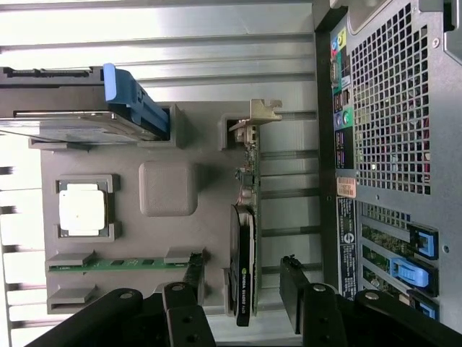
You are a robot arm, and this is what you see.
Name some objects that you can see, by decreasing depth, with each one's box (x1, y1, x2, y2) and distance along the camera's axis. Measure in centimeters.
1. green RAM stick: [49, 258, 188, 273], 27.2 cm
2. hard drive: [229, 205, 255, 327], 21.6 cm
3. hard drive: [0, 111, 156, 144], 16.9 cm

